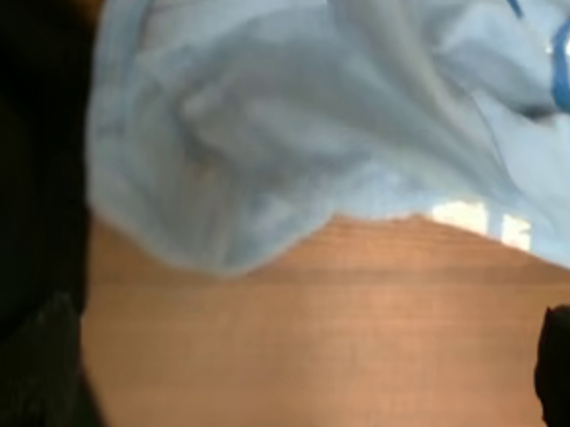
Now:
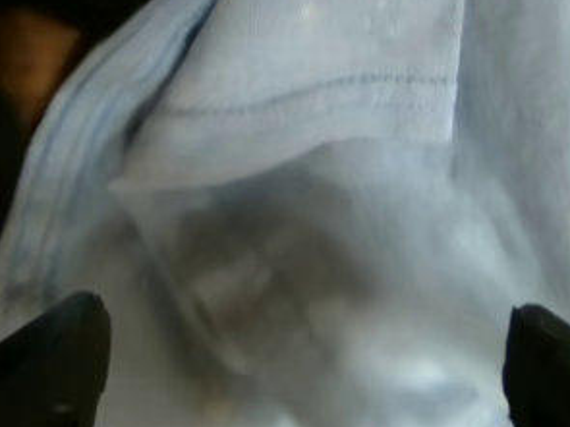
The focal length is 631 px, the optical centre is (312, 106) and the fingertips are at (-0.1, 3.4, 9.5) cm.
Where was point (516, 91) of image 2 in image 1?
out of view
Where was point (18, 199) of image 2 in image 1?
[94, 78]
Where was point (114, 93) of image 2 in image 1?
[129, 8]
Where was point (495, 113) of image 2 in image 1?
out of view
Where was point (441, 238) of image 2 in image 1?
[337, 66]
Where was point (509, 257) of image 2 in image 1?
[381, 73]
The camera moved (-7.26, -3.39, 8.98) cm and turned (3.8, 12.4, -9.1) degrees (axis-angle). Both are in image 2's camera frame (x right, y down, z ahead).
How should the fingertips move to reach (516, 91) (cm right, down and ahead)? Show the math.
Same point in image 1: out of view, so can't triangulate
Depth ≈ 13.5 cm
Right of the camera = (x - centre x) * depth / focal length = (516 - 312) * 13.5 / 631 = 4.4 cm
Down from the camera = (y - centre y) * depth / focal length = (91 - 106) * 13.5 / 631 = -0.3 cm
From the fingertips = (right, down, depth) - fingertips = (4.4, -0.3, 13.5) - (-0.1, 3.4, 9.5) = (4.5, -3.7, 4.0) cm
Between the fingers? no
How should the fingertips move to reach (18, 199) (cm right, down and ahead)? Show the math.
Same point in image 1: (94, 78)
Lens distortion: small
With the camera's turn undone = (94, 78) rotated by (-3.8, -12.4, 9.1) degrees = (-68, 70)
Parallax in y = 70 - 199 = -129 px
Pixels from centre = 70 - 106 = -36 px
Depth = (focal length * move down - pixels from centre * move ahead) / parallax = (631 * (-3.39) - (-36) * 8.98) / (-129) = (-2139.09 - (-323.28)) / (-129) = -1815.81 / (-129) = 14.1 cm
Right of the camera = (x - centre x) * depth / focal length = (18 - 312) * 14.1 / 631 = -6.6 cm
Down from the camera = (y - centre y) * depth / focal length = (199 - 106) * 14.1 / 631 = 2.1 cm
From the fingertips = (right, down, depth) - fingertips = (-6.6, 2.1, 14.1) - (-0.1, 3.4, 9.5) = (-6.5, -1.3, 4.6) cm
Between the fingers? no
